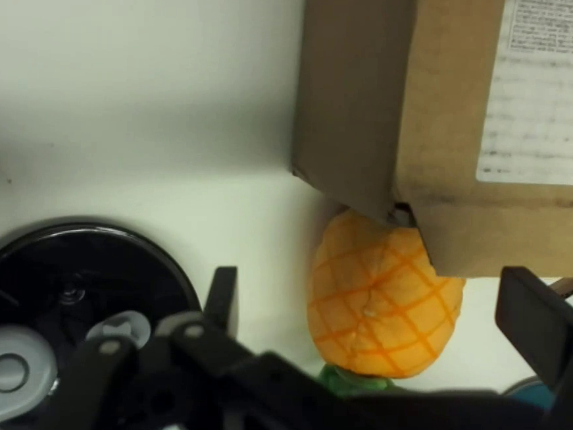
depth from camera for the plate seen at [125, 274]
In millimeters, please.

240 mm

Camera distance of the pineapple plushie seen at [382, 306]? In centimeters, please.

22.6 cm

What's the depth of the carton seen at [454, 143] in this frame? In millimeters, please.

169 mm

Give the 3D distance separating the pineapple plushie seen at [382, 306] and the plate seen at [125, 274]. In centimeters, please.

12.7 cm

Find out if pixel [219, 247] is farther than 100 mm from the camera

Yes

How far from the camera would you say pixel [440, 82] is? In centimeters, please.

16.2 cm

